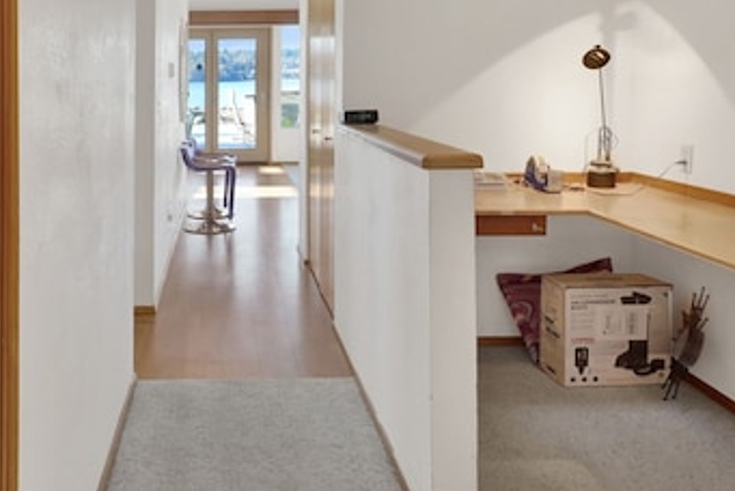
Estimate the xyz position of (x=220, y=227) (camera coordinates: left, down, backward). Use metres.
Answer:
(1.26, -0.16, -7.59)

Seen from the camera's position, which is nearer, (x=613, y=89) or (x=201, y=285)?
(x=613, y=89)

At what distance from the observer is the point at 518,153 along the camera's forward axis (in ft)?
13.8

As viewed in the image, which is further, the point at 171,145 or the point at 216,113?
the point at 216,113

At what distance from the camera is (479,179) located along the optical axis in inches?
155

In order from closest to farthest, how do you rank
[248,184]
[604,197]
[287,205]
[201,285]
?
[604,197], [201,285], [287,205], [248,184]

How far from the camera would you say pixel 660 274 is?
161 inches

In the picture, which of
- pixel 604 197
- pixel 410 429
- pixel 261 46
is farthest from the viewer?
pixel 261 46

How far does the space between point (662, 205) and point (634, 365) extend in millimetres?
698

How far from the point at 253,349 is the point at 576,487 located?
5.71ft

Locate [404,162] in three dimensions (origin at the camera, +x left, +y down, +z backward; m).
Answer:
(-0.10, -0.24, -2.61)

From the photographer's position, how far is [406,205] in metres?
2.60

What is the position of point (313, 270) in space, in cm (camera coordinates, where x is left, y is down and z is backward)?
(35, 15, -566)

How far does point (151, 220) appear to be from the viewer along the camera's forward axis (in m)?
4.61

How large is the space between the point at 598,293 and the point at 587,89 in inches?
40.1

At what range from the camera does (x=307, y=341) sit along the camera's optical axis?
4.25 meters

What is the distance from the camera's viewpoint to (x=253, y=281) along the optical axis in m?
5.54

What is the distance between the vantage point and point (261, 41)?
43.1 ft

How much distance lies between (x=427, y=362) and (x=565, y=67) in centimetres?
227

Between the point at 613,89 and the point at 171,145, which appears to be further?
the point at 171,145

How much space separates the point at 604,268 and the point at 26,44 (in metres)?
3.26

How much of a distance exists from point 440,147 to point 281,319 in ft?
7.59

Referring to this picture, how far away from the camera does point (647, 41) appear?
403 centimetres
